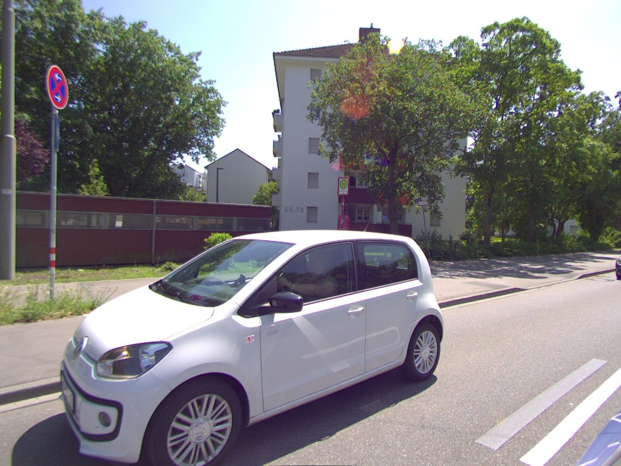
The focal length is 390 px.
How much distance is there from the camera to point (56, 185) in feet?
116

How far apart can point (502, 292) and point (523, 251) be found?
47.1 ft

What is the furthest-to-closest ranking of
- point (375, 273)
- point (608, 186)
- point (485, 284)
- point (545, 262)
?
point (608, 186), point (545, 262), point (485, 284), point (375, 273)

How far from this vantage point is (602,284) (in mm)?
11626

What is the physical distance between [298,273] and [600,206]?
127 feet

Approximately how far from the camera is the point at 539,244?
24161mm

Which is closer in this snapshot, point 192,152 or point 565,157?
point 565,157

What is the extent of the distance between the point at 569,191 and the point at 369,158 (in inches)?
885

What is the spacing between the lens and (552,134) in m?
21.7

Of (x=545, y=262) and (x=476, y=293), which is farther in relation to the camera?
(x=545, y=262)

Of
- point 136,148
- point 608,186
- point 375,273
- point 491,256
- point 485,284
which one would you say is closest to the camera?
point 375,273

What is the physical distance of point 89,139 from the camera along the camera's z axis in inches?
1478

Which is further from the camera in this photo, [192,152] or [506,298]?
[192,152]

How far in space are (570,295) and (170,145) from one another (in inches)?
1589

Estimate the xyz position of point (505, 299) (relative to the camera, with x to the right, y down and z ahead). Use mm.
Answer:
(4445, 1471, 8755)

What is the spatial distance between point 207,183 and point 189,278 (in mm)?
69509

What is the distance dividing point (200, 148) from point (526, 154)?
3844 centimetres

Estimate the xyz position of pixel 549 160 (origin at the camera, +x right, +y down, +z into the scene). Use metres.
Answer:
(15.80, -4.61, 25.29)

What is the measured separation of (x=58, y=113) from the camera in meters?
5.80

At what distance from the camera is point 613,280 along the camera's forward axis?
12.7 metres

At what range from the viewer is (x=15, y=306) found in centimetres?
587

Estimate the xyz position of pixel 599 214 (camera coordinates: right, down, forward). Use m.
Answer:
(25.28, -1.59, 33.35)

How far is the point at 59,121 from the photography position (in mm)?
5976
